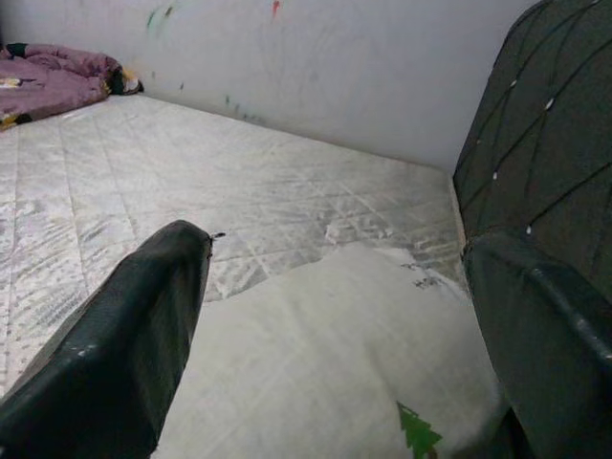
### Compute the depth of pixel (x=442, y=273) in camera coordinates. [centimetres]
80.7

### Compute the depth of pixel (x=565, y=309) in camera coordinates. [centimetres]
6.5

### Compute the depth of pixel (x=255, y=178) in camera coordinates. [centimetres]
103.9

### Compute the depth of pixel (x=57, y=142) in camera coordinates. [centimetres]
102.9

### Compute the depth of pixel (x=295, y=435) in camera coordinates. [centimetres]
30.0

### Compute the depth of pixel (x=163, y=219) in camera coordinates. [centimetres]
80.5

